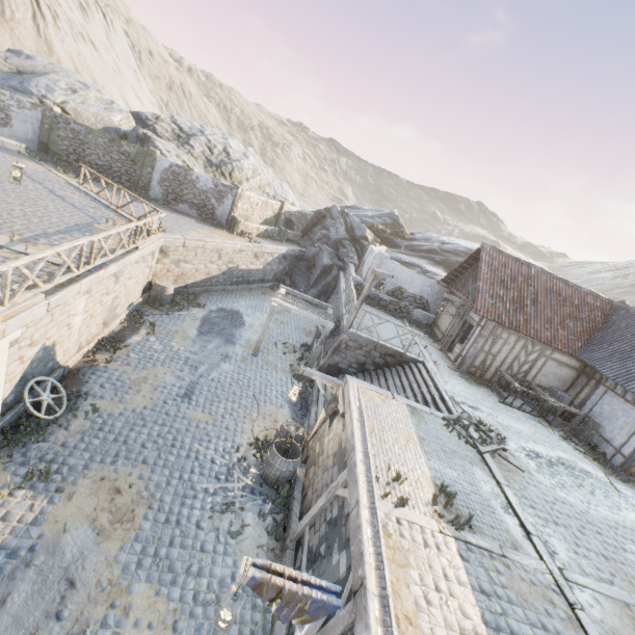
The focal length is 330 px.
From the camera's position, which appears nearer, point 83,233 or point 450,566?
point 450,566

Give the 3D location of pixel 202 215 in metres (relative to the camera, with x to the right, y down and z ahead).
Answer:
(-8.44, -7.49, 24.14)

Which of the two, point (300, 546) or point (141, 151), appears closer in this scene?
point (300, 546)

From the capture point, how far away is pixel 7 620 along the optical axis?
5.58m

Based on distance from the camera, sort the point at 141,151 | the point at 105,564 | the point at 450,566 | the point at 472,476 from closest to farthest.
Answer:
the point at 450,566, the point at 105,564, the point at 472,476, the point at 141,151

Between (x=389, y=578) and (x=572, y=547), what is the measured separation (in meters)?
5.55

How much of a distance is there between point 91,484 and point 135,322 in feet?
27.2

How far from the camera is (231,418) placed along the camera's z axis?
11.9 metres

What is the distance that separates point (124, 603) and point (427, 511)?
20.1ft

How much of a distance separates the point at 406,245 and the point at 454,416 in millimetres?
27691

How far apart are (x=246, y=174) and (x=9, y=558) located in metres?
31.9

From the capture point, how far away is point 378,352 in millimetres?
15696

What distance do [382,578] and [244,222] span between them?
77.1ft

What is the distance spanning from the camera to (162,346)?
14.1 m

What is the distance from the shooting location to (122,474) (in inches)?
336

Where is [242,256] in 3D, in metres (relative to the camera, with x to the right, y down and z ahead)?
(-5.10, -4.22, 22.54)

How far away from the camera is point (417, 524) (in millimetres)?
6543

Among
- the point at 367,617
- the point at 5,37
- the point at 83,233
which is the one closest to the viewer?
the point at 367,617

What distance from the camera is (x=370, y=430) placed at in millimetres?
8812

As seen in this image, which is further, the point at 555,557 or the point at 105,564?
the point at 555,557

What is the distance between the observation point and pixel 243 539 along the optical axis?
8.31m

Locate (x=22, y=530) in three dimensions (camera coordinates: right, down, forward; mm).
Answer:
(-5889, 4234, 6705)

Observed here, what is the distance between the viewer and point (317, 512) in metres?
8.06
